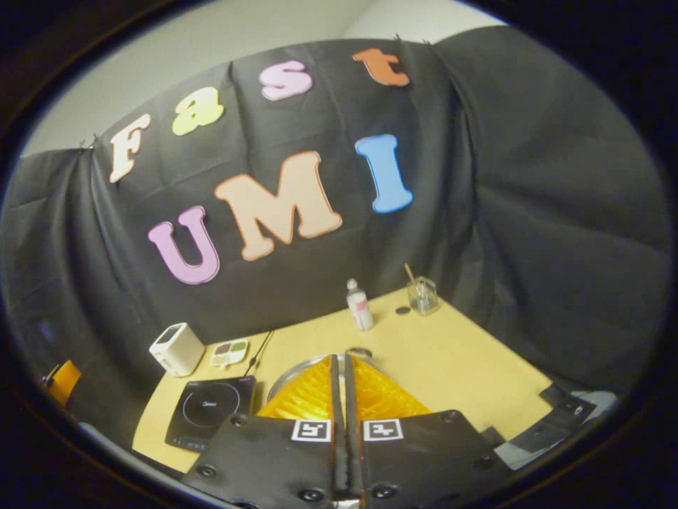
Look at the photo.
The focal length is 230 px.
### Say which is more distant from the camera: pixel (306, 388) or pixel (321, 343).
pixel (321, 343)

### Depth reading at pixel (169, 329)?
70.8 cm

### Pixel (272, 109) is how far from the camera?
65.8 cm

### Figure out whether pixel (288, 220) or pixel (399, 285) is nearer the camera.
pixel (288, 220)

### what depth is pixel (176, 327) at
73.5 cm

